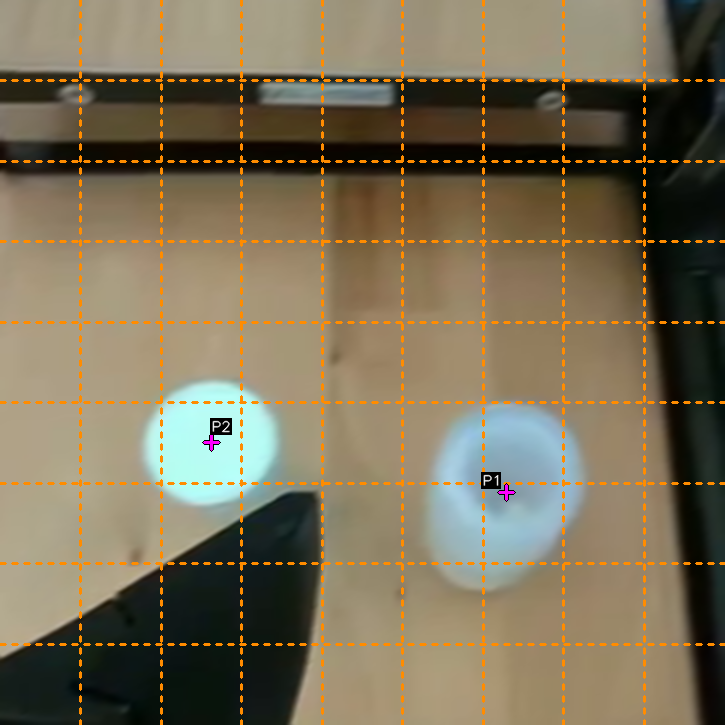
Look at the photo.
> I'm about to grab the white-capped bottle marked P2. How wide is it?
~2.8 centimetres.
